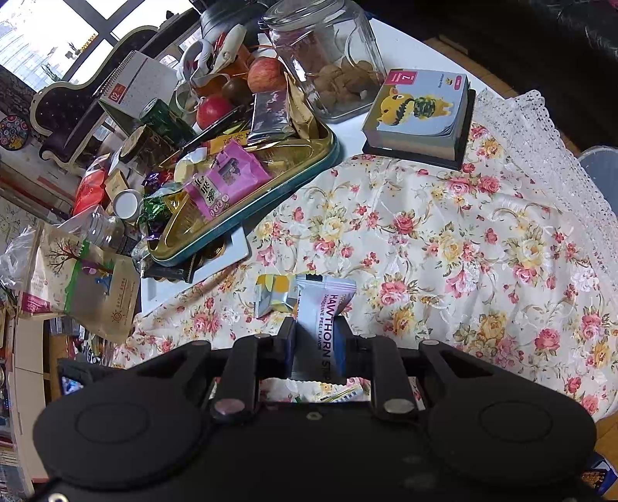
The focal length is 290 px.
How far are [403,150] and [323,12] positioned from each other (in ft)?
0.625

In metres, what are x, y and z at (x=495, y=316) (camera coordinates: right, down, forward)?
(0.160, 0.056, 0.218)

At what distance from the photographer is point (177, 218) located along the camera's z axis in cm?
34.5

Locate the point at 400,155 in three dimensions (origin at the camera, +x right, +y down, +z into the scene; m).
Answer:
(0.099, -0.114, 0.314)

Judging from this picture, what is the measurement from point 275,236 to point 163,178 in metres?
0.214

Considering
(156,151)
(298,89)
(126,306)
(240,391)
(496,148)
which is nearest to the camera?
(240,391)

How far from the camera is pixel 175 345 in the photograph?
0.355 meters

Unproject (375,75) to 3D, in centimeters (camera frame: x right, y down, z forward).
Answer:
(7.9, -23.8, 32.9)

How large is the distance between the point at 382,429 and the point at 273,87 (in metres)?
0.489

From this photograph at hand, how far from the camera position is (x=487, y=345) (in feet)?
0.697

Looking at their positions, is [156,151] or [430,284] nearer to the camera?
[430,284]

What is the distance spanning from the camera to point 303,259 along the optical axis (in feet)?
1.042

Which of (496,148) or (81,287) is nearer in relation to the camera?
(496,148)

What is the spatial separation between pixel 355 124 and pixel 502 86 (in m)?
0.629

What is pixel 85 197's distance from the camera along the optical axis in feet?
1.653

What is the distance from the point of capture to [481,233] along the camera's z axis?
246 millimetres

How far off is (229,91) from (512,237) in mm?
497

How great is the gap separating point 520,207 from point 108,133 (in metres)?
2.948

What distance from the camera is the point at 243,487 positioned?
0.113 feet

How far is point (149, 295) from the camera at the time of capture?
0.398 m

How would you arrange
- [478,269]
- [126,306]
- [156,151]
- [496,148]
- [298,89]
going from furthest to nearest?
[156,151] → [126,306] → [298,89] → [496,148] → [478,269]

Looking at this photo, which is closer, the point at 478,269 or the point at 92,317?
the point at 478,269

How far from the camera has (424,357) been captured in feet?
0.268
